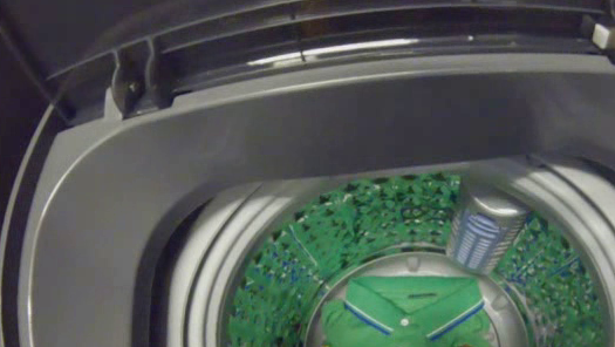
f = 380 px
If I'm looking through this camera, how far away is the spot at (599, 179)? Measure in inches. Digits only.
5.8

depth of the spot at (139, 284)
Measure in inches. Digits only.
7.3

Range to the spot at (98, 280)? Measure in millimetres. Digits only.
168

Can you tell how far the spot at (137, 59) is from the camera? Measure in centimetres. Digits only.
16.2

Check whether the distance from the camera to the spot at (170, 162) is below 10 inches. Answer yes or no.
Yes.

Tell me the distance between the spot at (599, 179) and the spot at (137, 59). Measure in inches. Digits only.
9.4

